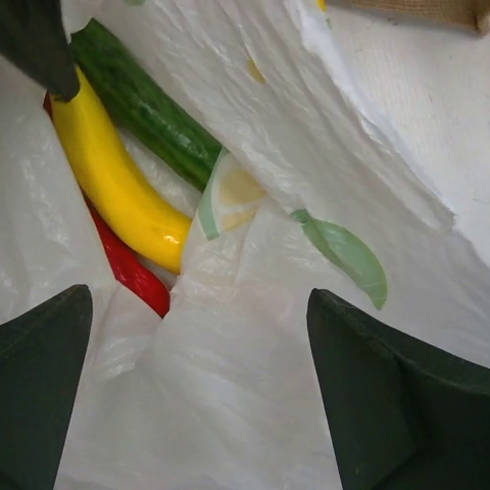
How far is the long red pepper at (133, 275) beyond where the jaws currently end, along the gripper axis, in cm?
about 6.3cm

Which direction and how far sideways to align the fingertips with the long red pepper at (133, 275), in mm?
38mm left

